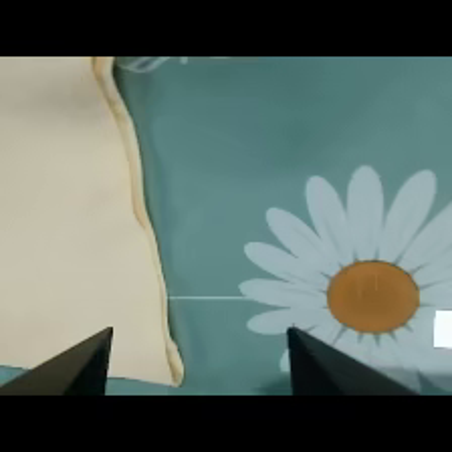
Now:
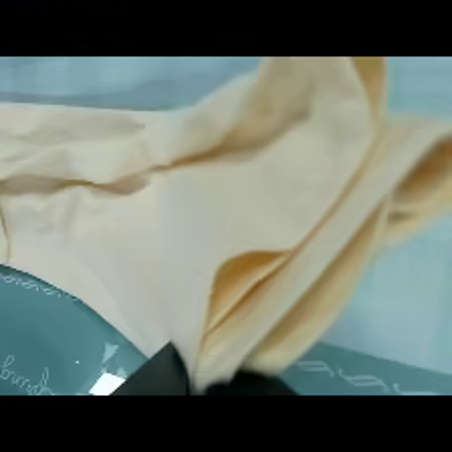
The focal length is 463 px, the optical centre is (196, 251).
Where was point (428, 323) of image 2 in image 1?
out of view
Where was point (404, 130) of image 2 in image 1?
out of view
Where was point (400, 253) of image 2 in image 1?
out of view
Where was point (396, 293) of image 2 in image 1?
out of view
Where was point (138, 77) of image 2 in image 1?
out of view
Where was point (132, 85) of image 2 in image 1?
out of view
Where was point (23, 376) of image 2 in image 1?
out of view
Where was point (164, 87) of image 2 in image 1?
out of view
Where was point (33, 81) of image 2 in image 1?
out of view
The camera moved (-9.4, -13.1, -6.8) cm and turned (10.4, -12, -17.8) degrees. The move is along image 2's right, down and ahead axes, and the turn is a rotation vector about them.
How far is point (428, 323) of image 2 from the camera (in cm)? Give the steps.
In image 1: out of view, so can't triangulate
Depth ≈ 26.3 cm
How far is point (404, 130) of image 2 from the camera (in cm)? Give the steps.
In image 1: out of view, so can't triangulate
Depth ≈ 25.1 cm
